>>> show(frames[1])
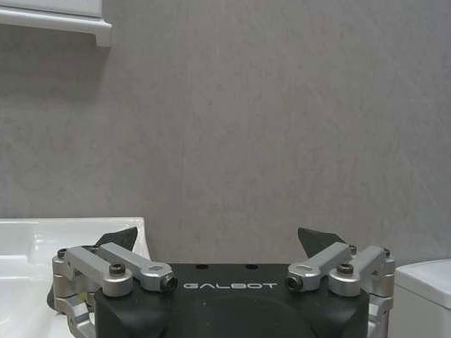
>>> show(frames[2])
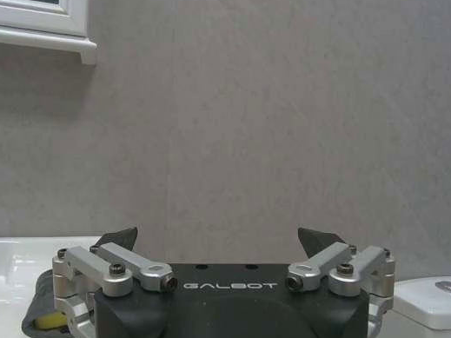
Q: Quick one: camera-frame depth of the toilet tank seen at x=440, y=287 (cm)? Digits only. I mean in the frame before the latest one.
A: 84.9
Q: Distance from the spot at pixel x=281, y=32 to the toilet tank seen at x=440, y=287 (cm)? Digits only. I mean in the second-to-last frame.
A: 72.3
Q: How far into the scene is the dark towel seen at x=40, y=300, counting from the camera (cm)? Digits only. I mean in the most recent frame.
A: 45.8
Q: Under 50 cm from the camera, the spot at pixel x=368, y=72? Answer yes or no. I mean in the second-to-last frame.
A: No
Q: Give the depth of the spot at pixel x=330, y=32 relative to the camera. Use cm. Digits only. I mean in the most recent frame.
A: 89.5
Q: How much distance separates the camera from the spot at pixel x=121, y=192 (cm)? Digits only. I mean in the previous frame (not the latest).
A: 73.6
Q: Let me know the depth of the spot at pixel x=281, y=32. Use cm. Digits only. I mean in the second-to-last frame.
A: 82.2
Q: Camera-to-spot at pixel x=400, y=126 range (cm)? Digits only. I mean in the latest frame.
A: 99.0
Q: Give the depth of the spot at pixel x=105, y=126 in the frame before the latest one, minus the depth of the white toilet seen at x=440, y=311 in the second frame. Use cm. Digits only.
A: -12.9
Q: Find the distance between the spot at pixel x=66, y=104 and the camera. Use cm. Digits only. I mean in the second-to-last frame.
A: 68.1
